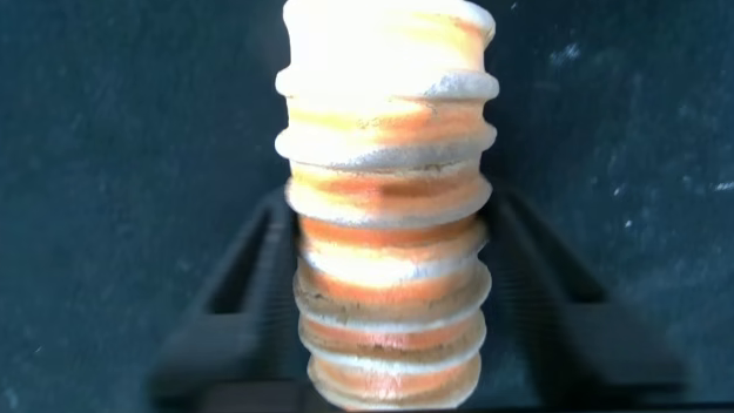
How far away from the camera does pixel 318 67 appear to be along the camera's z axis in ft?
0.28

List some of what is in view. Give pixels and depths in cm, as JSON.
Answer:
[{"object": "roll", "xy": [389, 230], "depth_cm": 8.9}]

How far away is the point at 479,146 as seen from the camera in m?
0.09

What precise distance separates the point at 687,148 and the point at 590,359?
11.5 centimetres

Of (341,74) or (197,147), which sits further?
(197,147)

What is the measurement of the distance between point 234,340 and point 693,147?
0.533 feet

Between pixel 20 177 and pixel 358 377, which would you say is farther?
pixel 20 177

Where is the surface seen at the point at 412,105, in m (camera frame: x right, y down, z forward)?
(0.010, -0.022, 0.081)

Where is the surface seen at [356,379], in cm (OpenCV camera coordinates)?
(-0.3, 4.5, 9.8)

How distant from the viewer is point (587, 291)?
7.5 centimetres

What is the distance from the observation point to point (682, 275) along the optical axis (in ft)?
0.52

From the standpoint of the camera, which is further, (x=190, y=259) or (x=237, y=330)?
(x=190, y=259)

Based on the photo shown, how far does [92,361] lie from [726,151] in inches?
9.92

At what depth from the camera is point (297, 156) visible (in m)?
0.09

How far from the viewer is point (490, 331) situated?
0.16 m

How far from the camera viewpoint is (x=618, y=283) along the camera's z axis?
155mm

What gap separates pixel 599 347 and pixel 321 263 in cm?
5.9

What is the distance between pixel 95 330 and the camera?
0.14 m
